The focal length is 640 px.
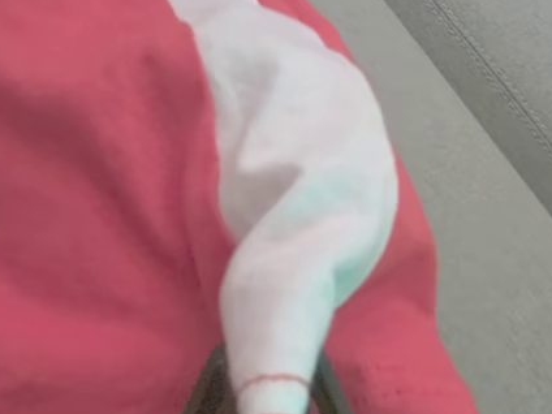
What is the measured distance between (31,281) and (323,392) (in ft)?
0.170

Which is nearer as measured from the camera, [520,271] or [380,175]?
[380,175]

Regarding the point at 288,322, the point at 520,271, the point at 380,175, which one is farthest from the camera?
the point at 520,271

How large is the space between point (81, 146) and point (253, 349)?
5.0 centimetres

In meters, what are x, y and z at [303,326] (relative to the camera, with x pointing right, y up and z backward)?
(0.004, -0.016, -0.086)

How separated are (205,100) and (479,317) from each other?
14.8 cm

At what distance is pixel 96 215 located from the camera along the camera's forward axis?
0.108 meters

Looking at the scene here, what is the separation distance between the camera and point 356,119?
0.113m

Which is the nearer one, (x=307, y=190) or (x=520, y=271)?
(x=307, y=190)

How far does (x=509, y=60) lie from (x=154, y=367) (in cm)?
45.9

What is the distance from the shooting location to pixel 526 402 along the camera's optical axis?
0.210 meters

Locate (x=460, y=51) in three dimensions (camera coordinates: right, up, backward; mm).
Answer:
(135, 112, -498)

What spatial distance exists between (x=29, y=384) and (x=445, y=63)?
1.500ft

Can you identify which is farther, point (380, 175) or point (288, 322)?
point (380, 175)

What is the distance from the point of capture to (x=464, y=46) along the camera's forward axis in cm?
49.9

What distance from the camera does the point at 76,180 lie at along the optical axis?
110 millimetres

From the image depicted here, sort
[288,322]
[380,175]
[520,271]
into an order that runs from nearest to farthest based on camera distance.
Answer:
[288,322], [380,175], [520,271]

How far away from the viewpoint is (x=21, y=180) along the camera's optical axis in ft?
0.356

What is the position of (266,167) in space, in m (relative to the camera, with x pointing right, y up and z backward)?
(-0.002, 0.006, -0.105)

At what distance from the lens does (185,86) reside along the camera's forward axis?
0.118 metres

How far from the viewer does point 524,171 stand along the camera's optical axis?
475mm

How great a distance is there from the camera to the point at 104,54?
119 millimetres
